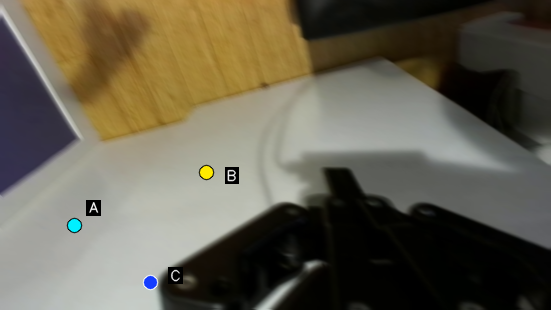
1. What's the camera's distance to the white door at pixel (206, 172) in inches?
27.3 inches
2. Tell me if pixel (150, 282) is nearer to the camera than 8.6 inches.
no
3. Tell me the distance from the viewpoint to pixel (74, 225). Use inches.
26.8 inches
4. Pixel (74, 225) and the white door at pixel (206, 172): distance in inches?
11.9 inches
